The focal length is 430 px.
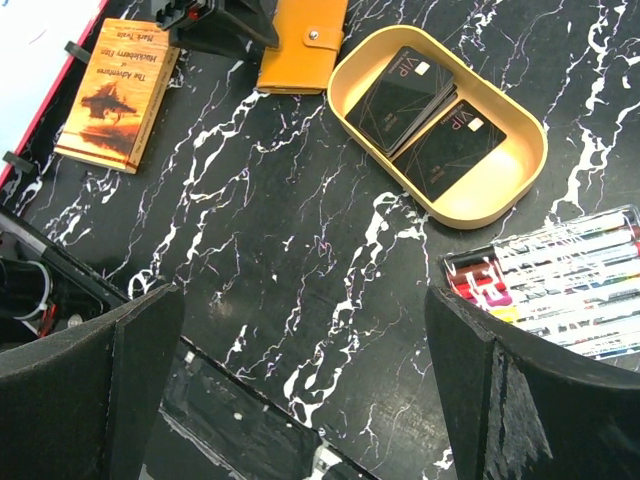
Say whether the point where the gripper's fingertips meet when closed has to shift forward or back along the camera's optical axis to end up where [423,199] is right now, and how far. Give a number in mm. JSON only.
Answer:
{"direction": "forward", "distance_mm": 186}

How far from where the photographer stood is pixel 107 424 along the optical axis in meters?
0.096

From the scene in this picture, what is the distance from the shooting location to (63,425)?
8.0cm

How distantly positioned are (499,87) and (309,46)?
0.185 metres

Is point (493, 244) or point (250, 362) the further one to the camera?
point (250, 362)

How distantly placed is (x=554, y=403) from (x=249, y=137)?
0.420m

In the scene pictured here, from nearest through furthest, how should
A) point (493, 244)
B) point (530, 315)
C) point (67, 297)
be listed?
point (530, 315)
point (493, 244)
point (67, 297)

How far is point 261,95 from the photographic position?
1.500 ft

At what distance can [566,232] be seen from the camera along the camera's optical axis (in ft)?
1.068

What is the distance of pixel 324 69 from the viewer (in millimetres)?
421

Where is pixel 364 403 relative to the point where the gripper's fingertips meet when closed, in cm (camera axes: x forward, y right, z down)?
(21.0, 4.4, 11.7)

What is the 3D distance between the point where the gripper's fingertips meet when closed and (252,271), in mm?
275

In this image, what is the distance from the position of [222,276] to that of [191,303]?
0.139ft

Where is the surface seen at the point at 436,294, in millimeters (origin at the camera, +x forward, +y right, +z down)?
(135, 36, 17)

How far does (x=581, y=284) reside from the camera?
31.5 cm

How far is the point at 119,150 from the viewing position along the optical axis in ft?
1.572

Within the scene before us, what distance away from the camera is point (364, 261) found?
15.13 inches

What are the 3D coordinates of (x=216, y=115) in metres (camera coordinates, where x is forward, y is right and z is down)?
(0.471, -0.112, -0.135)

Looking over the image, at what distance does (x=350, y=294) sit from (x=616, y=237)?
209 millimetres

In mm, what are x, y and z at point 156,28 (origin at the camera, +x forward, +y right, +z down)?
(499, -188, -243)

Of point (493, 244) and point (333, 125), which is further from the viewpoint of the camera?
point (333, 125)

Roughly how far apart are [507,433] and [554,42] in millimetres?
392

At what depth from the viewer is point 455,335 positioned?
0.374 ft

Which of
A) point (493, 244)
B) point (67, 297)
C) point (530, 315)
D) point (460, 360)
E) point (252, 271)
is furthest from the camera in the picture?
point (67, 297)

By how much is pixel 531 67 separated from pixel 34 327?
22.46 inches

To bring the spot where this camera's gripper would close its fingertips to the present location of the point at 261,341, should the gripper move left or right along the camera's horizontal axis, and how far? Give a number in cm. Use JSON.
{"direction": "left", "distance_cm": 4.7}
